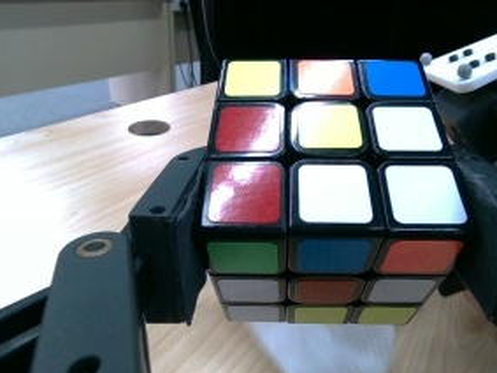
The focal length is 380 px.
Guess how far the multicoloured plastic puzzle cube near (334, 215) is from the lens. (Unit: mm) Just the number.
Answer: 80
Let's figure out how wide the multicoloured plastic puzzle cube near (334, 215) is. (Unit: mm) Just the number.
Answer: 56
